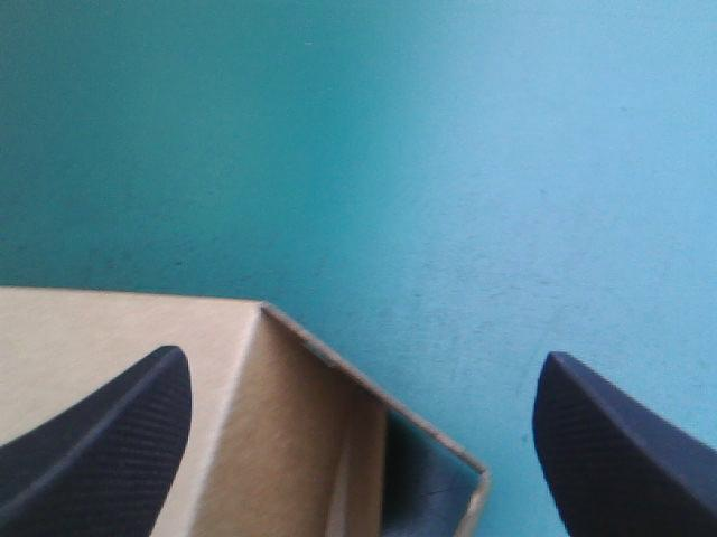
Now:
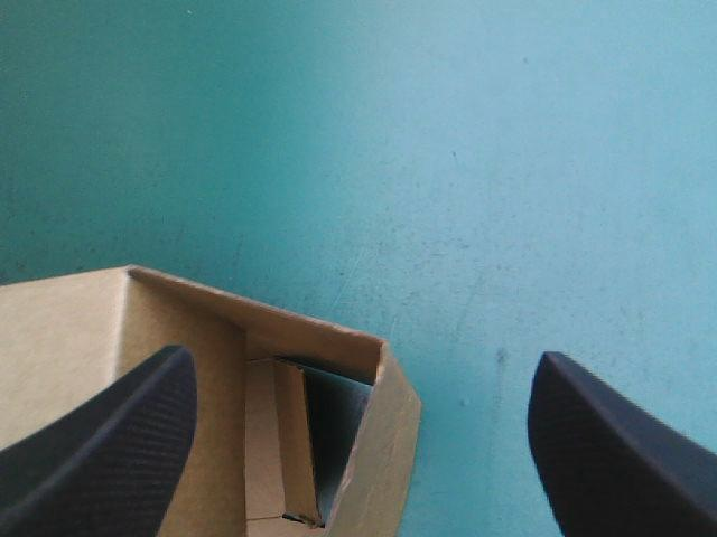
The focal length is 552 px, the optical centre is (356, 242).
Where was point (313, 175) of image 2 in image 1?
[400, 199]
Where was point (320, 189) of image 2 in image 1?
[406, 213]
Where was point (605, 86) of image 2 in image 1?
[701, 141]
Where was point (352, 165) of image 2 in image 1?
[438, 193]
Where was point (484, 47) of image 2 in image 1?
[580, 93]
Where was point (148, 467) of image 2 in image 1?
on the gripper
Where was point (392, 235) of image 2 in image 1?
[471, 263]
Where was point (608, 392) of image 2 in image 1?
on the gripper
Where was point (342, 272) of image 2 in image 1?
[419, 293]
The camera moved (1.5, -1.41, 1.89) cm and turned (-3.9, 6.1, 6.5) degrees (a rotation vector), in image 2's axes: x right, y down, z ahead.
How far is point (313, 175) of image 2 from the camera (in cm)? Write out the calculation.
Match in image 1: (400, 199)
Lens distortion: small
Corrected for the turn = (400, 199) rotated by (3.9, -6.1, -6.5) degrees = (334, 160)
Parallax in x = 334 - 313 = 21 px
Pixels from centre = 334 - 356 = -22 px
Depth = (focal length * move right - pixels from centre * move ahead) / parallax = (552 * 1.5 - (-22) * 1.89) / 21 = (828 - (-41.58)) / 21 = 869.58 / 21 = 41.4 cm
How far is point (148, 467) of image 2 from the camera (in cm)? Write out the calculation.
Match in image 1: it moves with the camera, so can't triangulate
Depth by eye ~ 9.9 cm
